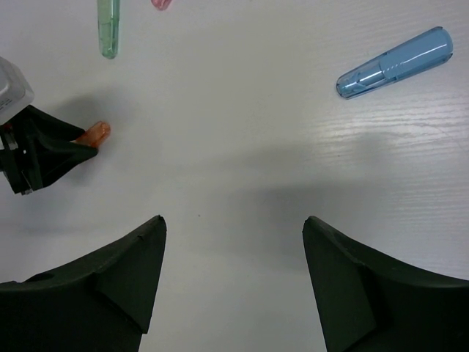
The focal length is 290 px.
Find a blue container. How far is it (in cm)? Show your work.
Location: (429, 50)
Edges: (387, 51), (401, 79)
Size in pixels = √((401 - 387)² + (79 - 51)²) = 31 px
True size ≈ 2.5 cm
Depth = focal length · true size / size in pixels = 290 · 2.5 / 31 = 23.4 cm
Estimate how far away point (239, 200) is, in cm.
30.5
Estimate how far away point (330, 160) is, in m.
0.263
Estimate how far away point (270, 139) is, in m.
0.285
